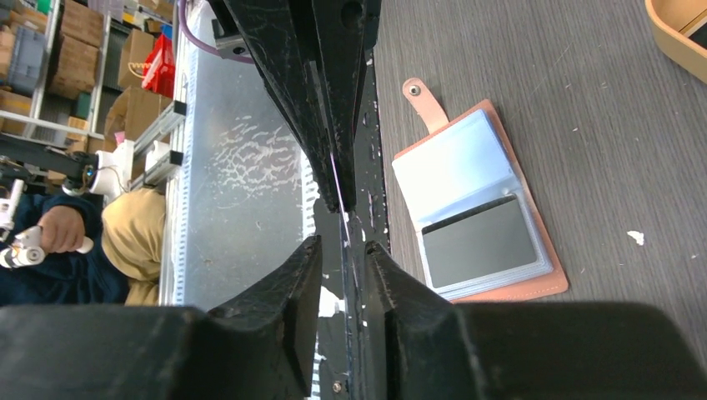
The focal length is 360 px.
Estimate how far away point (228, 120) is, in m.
0.628
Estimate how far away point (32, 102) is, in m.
2.894
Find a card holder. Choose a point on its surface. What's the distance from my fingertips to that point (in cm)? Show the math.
Where the fingertips would meet: at (341, 248), depth: about 14.9 cm
Card holder: at (487, 250), depth: about 27.2 cm
Ahead = object depth - fingertip depth = 27.2 - 14.9 = 12.3 cm
Right of the fingertips: about 10.7 cm
Down from the fingertips: about 1.7 cm
Straight-line distance = sqrt(ahead^2 + right^2 + down^2) = sqrt(12.3^2 + 10.7^2 + 1.7^2) = 16.4 cm
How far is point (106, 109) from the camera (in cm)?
321.2
